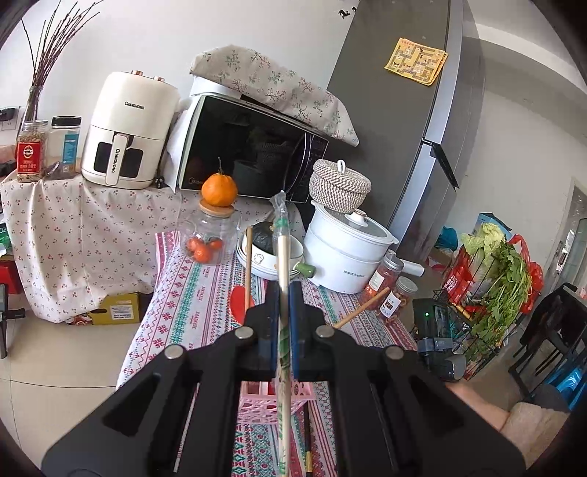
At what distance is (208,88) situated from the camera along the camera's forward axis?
445 mm

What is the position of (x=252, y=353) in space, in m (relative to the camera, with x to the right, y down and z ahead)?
(-0.011, 0.044, 0.072)

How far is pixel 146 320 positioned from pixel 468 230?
3083mm

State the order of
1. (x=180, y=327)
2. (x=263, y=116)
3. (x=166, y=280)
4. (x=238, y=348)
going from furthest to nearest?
1. (x=263, y=116)
2. (x=166, y=280)
3. (x=180, y=327)
4. (x=238, y=348)

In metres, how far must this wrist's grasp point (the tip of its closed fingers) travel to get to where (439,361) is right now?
0.209

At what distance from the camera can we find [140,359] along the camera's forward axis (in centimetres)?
22.4

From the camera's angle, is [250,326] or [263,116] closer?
[250,326]

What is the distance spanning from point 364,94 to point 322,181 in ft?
1.804

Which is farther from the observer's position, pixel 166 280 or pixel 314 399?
pixel 166 280

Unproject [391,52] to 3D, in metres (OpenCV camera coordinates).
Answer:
(0.455, -0.752, 0.641)

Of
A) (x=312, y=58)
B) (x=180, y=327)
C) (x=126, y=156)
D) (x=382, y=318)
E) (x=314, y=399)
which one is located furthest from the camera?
(x=312, y=58)

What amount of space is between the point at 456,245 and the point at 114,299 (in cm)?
306.1

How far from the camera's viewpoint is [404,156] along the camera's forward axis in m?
0.674

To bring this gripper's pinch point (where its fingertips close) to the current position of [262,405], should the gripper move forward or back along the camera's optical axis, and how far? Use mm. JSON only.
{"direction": "forward", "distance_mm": 46}

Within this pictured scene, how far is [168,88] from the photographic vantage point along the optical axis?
42.2cm

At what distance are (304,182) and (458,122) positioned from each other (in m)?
0.706

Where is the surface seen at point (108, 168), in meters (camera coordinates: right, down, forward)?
(-0.382, -0.137, 0.367)

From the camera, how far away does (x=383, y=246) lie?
1.630ft

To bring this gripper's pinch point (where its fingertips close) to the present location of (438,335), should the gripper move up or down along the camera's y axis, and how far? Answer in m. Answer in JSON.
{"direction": "down", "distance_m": 0.087}

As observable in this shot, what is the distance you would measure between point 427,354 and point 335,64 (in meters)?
1.206

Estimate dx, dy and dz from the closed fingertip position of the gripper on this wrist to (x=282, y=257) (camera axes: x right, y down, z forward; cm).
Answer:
(-0.1, -1.9, 0.6)

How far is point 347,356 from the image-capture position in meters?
0.064

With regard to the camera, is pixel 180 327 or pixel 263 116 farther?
pixel 263 116

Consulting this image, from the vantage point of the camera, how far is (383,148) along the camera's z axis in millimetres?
737

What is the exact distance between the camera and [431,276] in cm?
205.5

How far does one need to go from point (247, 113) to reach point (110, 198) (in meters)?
0.407

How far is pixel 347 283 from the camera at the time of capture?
0.532 metres
